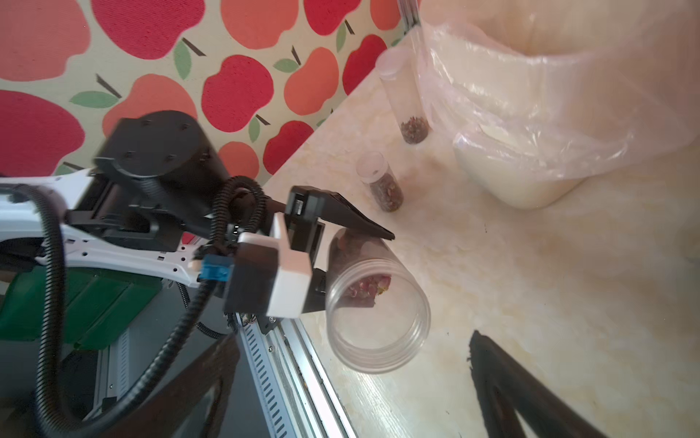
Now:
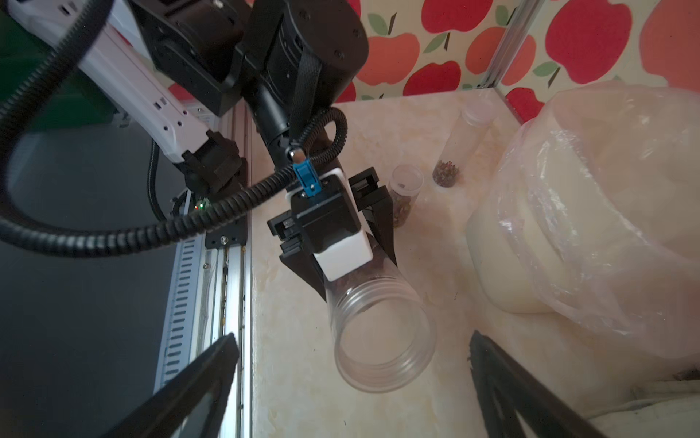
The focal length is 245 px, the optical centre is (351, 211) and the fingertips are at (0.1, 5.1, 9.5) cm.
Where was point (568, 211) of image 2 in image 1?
[488, 90]
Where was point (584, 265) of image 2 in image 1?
[531, 123]
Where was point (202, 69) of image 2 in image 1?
[134, 233]
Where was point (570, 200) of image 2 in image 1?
[484, 79]
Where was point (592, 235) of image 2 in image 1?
[521, 92]
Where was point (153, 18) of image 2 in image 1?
[86, 225]
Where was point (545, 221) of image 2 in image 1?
[474, 115]
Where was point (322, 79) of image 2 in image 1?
[183, 179]
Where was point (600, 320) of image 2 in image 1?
[588, 159]
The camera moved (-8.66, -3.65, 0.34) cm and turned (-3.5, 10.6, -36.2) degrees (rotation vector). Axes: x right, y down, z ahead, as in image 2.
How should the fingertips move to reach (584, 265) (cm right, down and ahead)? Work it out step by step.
In image 1: (531, 123)
Lens distortion: small
With the camera's turn undone = (531, 123) rotated by (3.5, -10.6, 36.2) degrees = (491, 216)
Disparity in x = 491 - 584 = -93 px
Pixels from centre = 491 - 351 = 140 px
Depth = (focal length × move right - pixels from centre × move ahead) / disparity = (245 × (-8.66) - 140 × 0.34) / (-93) = (-2121.7 - 47.6) / (-93) = -2169.3 / (-93) = 23.3 cm
Right of the camera ≈ 22.2 cm
Down from the camera ≈ 4.8 cm
From the fingertips = (right, down, depth) - fingertips = (22.2, 4.8, 23.3) - (0.1, 5.1, 9.5) = (22.1, -0.3, 13.8) cm
If I closed now, would that point be between the fingertips? no
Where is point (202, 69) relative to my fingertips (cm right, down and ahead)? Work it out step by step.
In image 1: (134, 233)
Lens distortion: small
With the camera's turn undone = (134, 233) rotated by (3.5, -10.6, 36.2) degrees = (78, 44)
Disparity in x = 78 - 202 = -124 px
Pixels from centre = 78 - 351 = -273 px
Depth = (focal length × move right - pixels from centre × move ahead) / disparity = (245 × (-8.66) - (-273) × 0.34) / (-124) = (-2121.7 - (-92.82)) / (-124) = -2028.88 / (-124) = 16.4 cm
Right of the camera ≈ -10.0 cm
Down from the camera ≈ -8.8 cm
From the fingertips = (right, down, depth) - fingertips = (-10.0, -8.8, 16.4) - (0.1, 5.1, 9.5) = (-10.1, -13.9, 6.9) cm
If I closed now, would that point be between the fingertips? no
